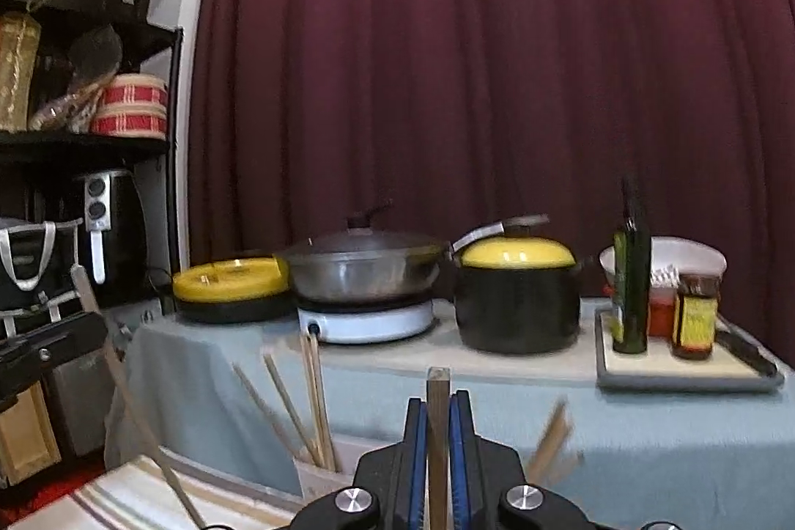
What horizontal direction, left or right, takes the jar to the black pot at column 518, row 300 in this picture?
Answer:
Left
State which way the bottle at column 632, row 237 must move sideways for it to be horizontally centred in the photo.
Answer:
Left
Does the black pot at column 518, row 300 come in wider than 0.096m? Answer yes or no.
Answer:
Yes
